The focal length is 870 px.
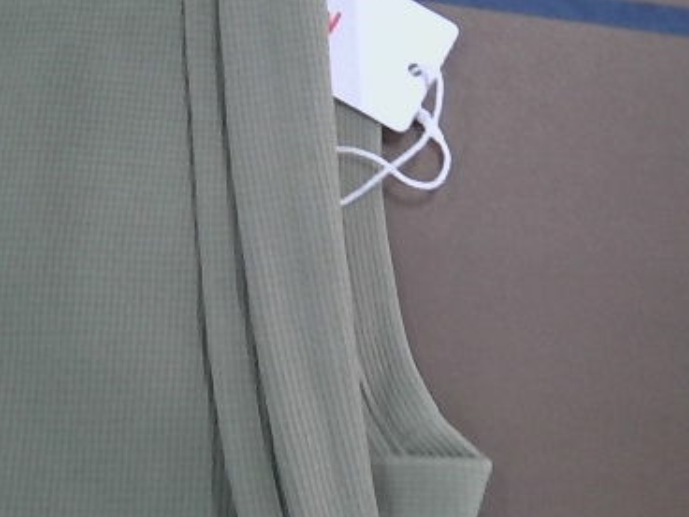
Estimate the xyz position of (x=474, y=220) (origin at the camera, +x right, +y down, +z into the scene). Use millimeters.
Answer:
(37, -11, 252)

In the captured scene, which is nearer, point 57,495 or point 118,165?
point 57,495

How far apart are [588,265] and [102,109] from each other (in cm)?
14.5

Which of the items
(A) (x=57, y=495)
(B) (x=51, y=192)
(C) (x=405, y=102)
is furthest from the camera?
(C) (x=405, y=102)

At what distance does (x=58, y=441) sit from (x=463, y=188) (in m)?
0.132

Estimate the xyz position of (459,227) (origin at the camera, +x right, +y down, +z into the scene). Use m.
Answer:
(0.033, -0.009, 0.250)

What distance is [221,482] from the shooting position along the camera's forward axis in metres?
0.218

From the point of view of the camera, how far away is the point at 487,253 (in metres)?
0.250

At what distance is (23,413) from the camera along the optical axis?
8.49 inches

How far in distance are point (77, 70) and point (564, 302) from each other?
0.152 m

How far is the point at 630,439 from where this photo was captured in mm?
242

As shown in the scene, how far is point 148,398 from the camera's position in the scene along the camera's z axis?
0.221 metres

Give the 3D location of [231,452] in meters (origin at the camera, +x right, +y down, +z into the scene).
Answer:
(-0.029, 0.050, 0.220)

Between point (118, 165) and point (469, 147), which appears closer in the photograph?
point (118, 165)

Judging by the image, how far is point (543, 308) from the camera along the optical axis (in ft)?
0.814

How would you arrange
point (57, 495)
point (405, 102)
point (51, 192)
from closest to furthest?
point (57, 495)
point (51, 192)
point (405, 102)

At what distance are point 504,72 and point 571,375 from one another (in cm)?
9.2

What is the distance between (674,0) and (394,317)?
139 mm

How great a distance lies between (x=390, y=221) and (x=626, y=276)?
7.0 centimetres

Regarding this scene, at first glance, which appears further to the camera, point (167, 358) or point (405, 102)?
point (405, 102)

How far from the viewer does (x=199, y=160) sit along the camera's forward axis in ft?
0.788

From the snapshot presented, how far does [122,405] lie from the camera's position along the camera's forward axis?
0.219 m

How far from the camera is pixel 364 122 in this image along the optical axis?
0.821 feet
